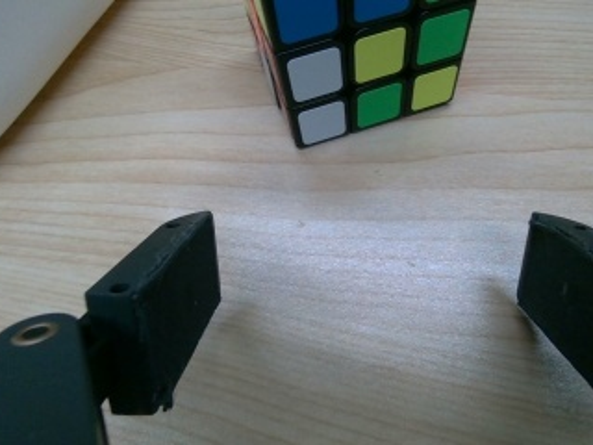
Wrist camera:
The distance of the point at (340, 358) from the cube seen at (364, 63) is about 3.1 inches.
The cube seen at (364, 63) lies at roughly 4.2 inches from the camera.
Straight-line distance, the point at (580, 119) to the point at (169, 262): 5.2 inches.
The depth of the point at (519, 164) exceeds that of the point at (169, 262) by 1.8 inches.
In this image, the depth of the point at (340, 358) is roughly 3.9 inches.
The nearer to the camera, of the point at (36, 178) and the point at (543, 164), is the point at (543, 164).
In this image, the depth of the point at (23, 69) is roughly 5.6 inches.
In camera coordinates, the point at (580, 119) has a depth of 4.9 inches.
